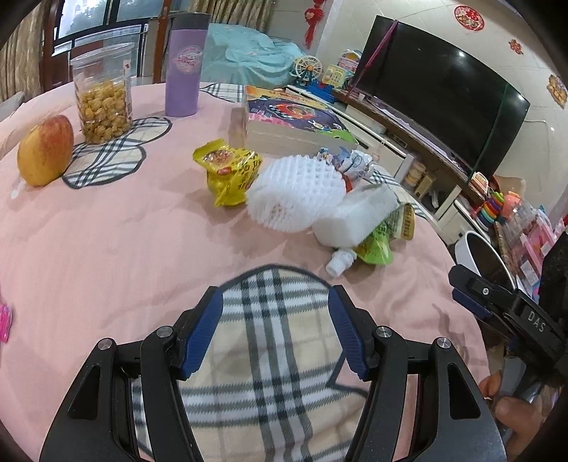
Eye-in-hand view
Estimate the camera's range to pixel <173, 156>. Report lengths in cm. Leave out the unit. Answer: 23.6
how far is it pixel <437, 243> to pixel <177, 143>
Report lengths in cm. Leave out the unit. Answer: 39.6
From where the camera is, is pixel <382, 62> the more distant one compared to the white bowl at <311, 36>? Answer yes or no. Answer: Can't see any white bowl.
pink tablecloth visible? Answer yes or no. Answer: Yes.
